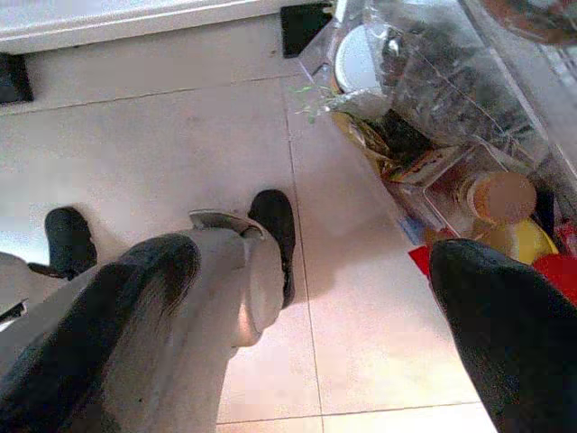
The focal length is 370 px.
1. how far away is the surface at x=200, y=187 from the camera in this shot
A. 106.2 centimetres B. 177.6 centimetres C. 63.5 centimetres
C.
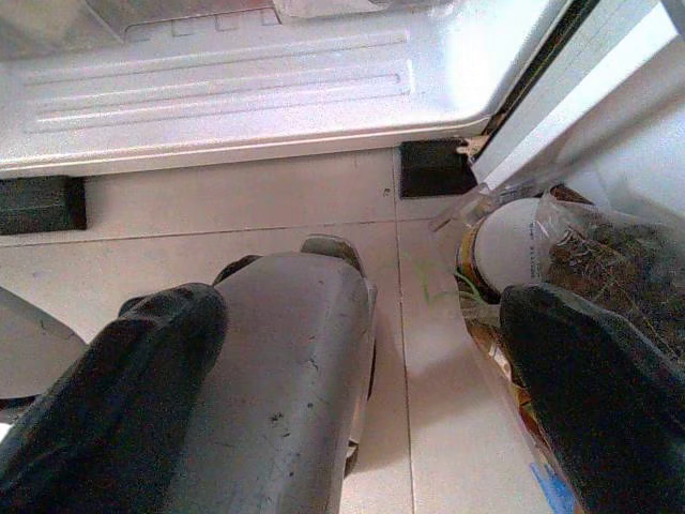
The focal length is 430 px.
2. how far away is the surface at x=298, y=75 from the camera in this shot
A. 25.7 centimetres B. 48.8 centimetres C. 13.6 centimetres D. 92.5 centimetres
B.
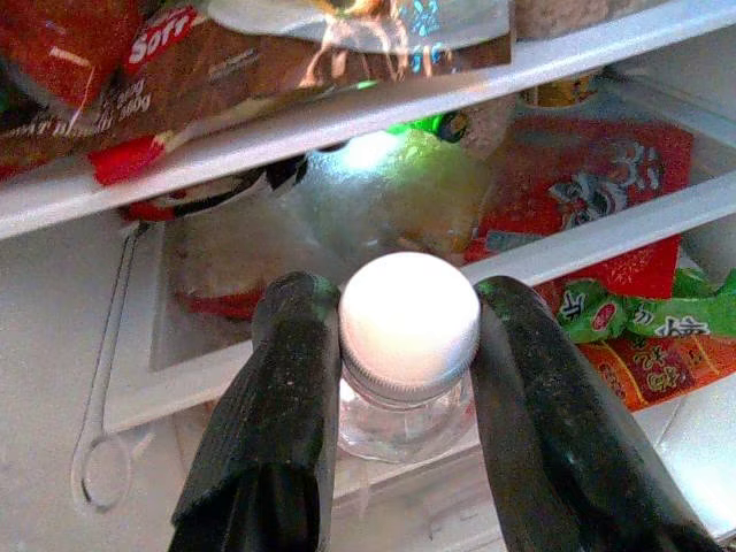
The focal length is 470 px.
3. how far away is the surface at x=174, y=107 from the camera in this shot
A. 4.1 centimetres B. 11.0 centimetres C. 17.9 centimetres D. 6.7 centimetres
C.
